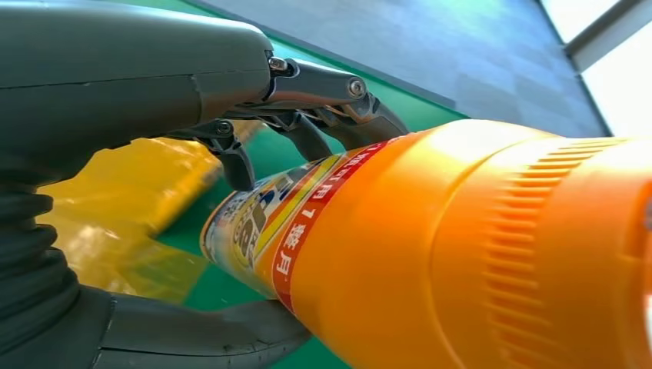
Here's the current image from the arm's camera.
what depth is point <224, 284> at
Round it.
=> ~33 centimetres.
